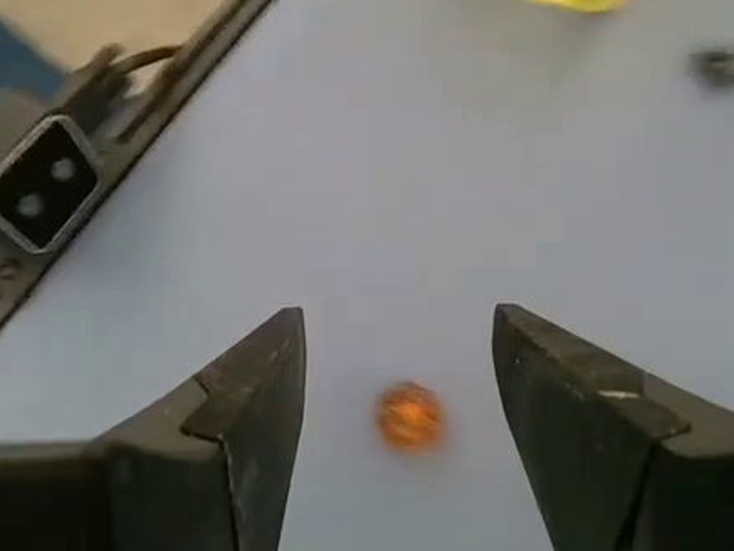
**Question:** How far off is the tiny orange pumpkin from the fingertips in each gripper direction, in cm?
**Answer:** 1.3 right / 7.1 down / 7.0 forward

